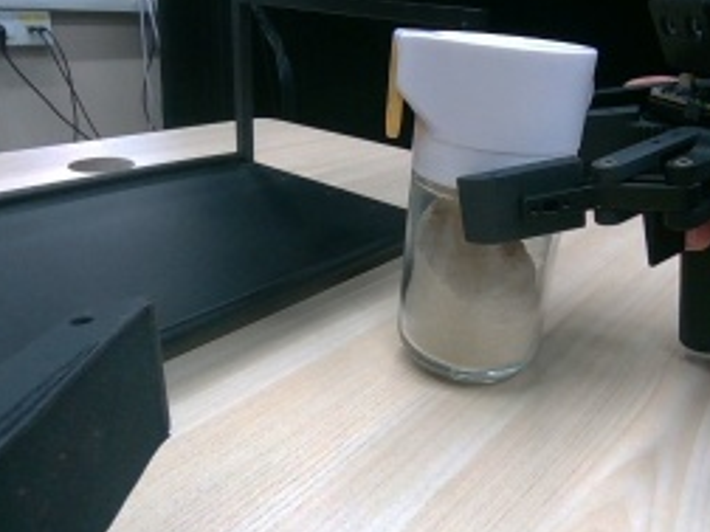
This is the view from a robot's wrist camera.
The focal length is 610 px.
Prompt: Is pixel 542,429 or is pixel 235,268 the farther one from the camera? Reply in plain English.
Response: Pixel 235,268 is farther.

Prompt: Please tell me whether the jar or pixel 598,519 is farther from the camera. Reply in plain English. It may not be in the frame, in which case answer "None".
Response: The jar is the more distant one.

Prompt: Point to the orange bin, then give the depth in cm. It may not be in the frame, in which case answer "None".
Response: None

